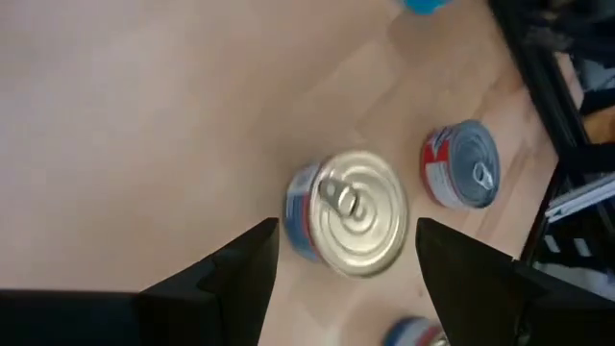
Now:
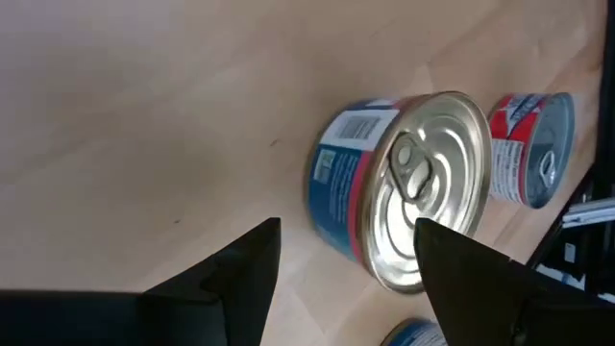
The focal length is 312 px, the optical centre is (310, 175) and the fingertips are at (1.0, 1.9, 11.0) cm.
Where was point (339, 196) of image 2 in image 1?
[299, 224]
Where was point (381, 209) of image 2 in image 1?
[325, 225]
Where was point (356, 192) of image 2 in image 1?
[304, 219]
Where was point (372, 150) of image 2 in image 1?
[308, 192]
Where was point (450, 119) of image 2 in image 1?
[357, 164]
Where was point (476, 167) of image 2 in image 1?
[395, 188]
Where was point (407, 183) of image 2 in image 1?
[339, 205]
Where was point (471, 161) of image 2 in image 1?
[389, 185]
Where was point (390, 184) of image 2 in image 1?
[327, 209]
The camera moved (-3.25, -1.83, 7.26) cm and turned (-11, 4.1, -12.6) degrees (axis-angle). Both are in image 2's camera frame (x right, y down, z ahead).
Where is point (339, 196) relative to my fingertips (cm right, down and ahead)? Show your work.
Same point in image 1: (299, 224)
Lens distortion: small
Corrected for the turn = (299, 224) rotated by (11, -4.1, 12.6) degrees = (273, 158)
Parallax in x = 273 − 339 = -66 px
Pixels from centre = 273 − 310 = -37 px
Depth = (focal length × move right − pixels from centre × move ahead) ÷ parallax = (312 × (-3.25) − (-37) × 7.26) ÷ (-66) = (-1014 − (-268.62)) ÷ (-66) = -745.38 ÷ (-66) = 11.3 cm
Right of the camera = (x − centre x) × depth ÷ focal length = (339 − 310) × 11.3 ÷ 312 = 1.1 cm
Down from the camera = (y − centre y) × depth ÷ focal length = (196 − 175) × 11.3 ÷ 312 = 0.8 cm
From the fingertips = (right, down, depth) − fingertips = (1.1, 0.8, 11.3) − (1.0, 1.9, 11.0) = (0.1, -1.1, 0.3) cm
Between the fingers? maybe
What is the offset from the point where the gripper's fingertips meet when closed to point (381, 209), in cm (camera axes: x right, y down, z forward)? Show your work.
Same point in image 1: (325, 225)
Lens distortion: small
Corrected for the turn = (325, 225) rotated by (11, -4.1, 12.6) degrees = (298, 165)
Parallax in x = 298 − 381 = -83 px
Pixels from centre = 298 − 310 = -12 px
Depth = (focal length × move right − pixels from centre × move ahead) ÷ parallax = (312 × (-3.25) − (-12) × 7.26) ÷ (-83) = (-1014 − (-87.12)) ÷ (-83) = -926.88 ÷ (-83) = 11.2 cm
Right of the camera = (x − centre x) × depth ÷ focal length = (381 − 310) × 11.2 ÷ 312 = 2.5 cm
Down from the camera = (y − centre y) × depth ÷ focal length = (209 − 175) × 11.2 ÷ 312 = 1.2 cm
From the fingertips = (right, down, depth) − fingertips = (2.5, 1.2, 11.2) − (1.0, 1.9, 11.0) = (1.5, -0.7, 0.2) cm
Between the fingers? yes
